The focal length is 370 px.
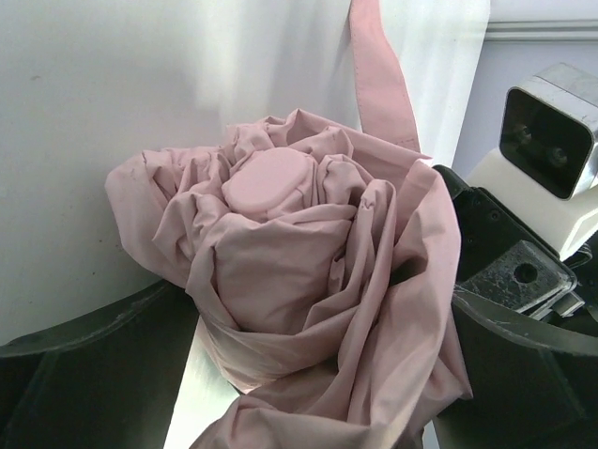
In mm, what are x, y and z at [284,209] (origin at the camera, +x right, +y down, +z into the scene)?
(-4, -4, 94)

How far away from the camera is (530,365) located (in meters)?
0.062

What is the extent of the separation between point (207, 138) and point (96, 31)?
0.052 m

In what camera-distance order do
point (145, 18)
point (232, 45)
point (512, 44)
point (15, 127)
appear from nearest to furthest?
1. point (15, 127)
2. point (145, 18)
3. point (232, 45)
4. point (512, 44)

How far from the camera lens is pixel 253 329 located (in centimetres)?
10.1

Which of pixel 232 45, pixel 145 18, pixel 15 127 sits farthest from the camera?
pixel 232 45

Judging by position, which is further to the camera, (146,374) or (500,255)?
(500,255)

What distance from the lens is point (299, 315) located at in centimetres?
10.1

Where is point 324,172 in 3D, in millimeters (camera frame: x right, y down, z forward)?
(7, -15, 102)

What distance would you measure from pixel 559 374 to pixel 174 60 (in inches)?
5.14

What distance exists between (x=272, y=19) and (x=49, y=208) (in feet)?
0.387

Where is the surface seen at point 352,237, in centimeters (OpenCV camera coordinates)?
(1.4, 0.3, 9.5)

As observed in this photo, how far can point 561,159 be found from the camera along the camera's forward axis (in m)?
0.144

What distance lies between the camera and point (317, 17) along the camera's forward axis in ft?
0.614

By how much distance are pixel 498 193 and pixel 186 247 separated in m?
0.140

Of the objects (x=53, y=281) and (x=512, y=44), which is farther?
(x=512, y=44)

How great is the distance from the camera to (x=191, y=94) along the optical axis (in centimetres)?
13.1

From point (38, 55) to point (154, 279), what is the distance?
0.257 ft

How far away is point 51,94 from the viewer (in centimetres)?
9.3

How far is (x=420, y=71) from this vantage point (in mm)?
369

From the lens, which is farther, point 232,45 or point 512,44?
point 512,44

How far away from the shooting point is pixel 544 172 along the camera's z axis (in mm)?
153

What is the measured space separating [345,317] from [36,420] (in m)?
0.066
